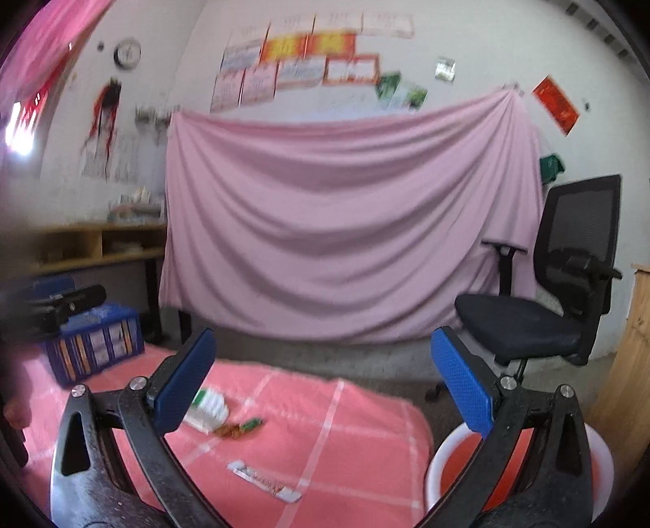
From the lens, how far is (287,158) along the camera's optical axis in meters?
0.998

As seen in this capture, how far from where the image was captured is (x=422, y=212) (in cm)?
92.5

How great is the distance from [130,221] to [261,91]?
90.0 centimetres

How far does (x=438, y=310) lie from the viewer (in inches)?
36.41

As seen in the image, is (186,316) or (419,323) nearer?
(419,323)

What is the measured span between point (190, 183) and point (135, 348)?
98.0 centimetres

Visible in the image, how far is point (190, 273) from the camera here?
1.083 m

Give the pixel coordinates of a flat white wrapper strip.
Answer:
(264, 481)

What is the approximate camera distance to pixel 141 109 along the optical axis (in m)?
0.970

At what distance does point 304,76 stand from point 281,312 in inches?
45.09

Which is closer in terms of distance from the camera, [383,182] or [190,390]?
[190,390]

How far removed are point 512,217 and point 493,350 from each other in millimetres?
678

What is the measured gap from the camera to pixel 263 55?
1027mm

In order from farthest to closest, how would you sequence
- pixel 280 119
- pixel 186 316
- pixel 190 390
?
pixel 186 316 > pixel 280 119 > pixel 190 390

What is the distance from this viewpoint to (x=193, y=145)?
3.456 ft

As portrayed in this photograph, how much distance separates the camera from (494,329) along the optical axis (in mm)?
495

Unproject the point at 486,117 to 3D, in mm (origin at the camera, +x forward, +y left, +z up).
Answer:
(823, -761, 655)

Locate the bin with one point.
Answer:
[443, 471]

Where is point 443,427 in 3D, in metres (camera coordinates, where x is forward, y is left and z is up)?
(0.700, -0.463, -0.638)
